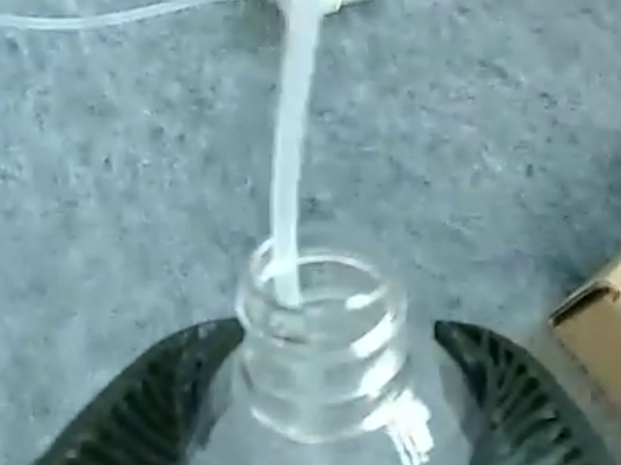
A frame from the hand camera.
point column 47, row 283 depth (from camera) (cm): 21.2
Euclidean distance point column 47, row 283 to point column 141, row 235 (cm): 2.7
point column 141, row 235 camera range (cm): 21.8
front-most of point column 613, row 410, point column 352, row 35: point column 613, row 410
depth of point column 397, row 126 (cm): 23.4
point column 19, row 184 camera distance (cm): 22.1
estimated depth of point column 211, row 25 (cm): 24.2
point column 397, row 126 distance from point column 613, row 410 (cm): 10.4
